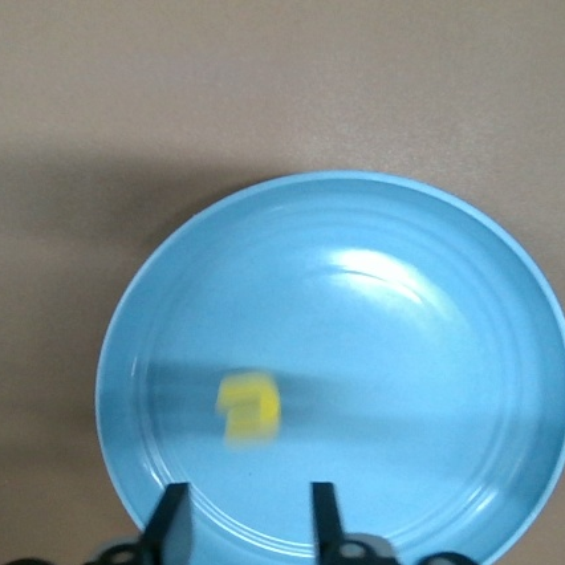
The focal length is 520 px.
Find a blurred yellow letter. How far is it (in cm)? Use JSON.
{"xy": [251, 407], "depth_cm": 22.2}
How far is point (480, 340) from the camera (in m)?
0.22
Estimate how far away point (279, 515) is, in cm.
24.1
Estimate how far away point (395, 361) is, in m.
0.22
